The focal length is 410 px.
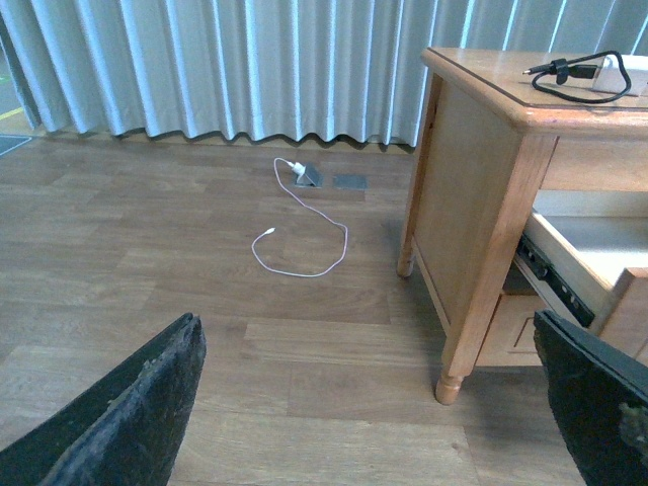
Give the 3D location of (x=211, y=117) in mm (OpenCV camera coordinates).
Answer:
(-485, -566, 1738)

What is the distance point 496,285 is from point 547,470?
31.7cm

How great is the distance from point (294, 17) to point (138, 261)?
105.2 cm

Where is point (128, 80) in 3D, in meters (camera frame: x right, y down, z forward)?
(-0.805, -0.694, 1.649)

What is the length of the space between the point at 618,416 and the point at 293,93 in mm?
1733

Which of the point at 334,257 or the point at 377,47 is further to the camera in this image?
the point at 377,47

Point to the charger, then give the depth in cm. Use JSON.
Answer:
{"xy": [610, 76], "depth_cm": 43.9}

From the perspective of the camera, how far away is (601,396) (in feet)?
0.25

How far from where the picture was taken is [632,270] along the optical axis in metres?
0.33

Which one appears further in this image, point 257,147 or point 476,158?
point 257,147

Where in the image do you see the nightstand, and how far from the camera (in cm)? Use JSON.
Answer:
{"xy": [476, 193], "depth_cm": 53.9}

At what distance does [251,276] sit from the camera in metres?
1.01

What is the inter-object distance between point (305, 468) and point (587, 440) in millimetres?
607

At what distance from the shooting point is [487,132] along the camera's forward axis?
19.74 inches

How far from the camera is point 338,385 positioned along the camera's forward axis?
0.74 metres

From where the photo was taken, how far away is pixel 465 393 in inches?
28.44

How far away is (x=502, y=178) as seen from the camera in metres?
0.46

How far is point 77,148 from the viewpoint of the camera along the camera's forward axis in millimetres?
1763

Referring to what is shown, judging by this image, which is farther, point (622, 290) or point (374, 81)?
point (374, 81)
